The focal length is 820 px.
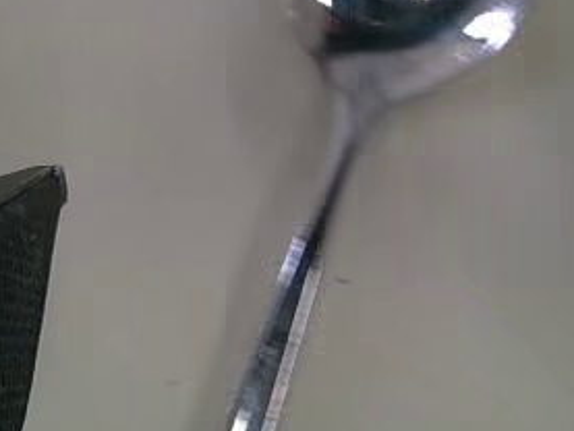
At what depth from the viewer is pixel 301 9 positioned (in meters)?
0.14

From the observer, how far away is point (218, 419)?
141 mm

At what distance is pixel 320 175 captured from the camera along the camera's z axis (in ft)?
0.47

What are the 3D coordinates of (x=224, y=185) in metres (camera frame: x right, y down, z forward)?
(-0.011, -0.005, 0.145)

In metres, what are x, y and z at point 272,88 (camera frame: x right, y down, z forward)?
(-0.003, -0.023, 0.144)

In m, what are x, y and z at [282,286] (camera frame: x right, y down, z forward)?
(-0.001, 0.012, 0.142)

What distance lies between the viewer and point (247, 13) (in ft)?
0.47

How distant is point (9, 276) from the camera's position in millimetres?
82

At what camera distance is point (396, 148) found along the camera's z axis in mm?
140

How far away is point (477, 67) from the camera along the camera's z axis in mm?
137

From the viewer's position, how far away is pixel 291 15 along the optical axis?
0.14 m

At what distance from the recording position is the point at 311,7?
142 millimetres
